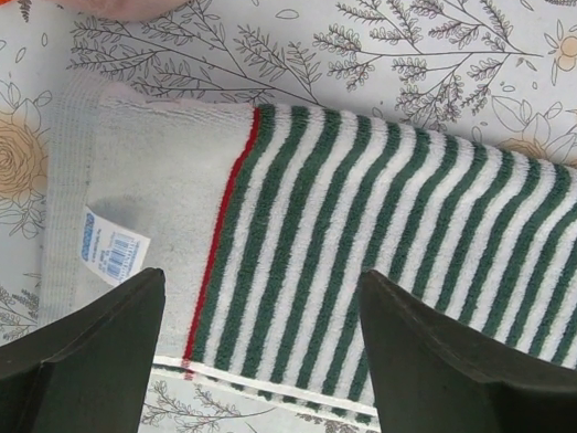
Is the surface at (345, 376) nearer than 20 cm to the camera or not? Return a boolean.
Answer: False
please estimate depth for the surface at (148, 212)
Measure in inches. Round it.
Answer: 10 in.
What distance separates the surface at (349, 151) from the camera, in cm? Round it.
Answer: 25 cm or so.
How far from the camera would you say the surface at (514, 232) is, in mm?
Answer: 272 mm or so.
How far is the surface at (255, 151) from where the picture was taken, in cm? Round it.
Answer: Depth: 24 cm.
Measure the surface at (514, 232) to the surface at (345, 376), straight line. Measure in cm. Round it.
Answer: Around 13 cm, point to point.
